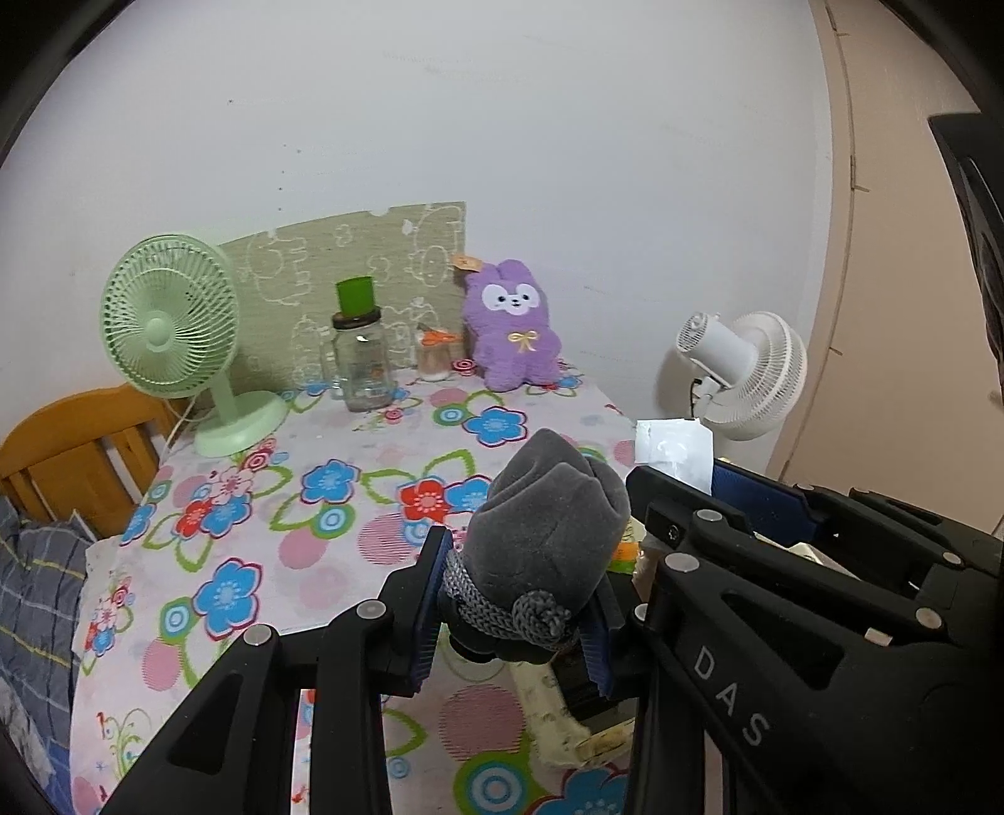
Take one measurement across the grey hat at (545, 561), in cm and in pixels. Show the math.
Actual size ≈ 3.0 cm
Edges: (472, 517), (593, 590)
Size in pixels = sqrt((593 - 472)^2 + (590 - 517)^2) = 141 px
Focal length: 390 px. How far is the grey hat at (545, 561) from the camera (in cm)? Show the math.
Distance from the camera = focal length * actual size / size in pixels = 390 * 3.0 / 141 = 8.3 cm
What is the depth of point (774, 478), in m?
1.141
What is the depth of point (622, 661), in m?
0.061
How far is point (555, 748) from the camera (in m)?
0.123
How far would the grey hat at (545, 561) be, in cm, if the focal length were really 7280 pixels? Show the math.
Distance from the camera = focal length * actual size / size in pixels = 7280 * 3.0 / 141 = 154.9 cm
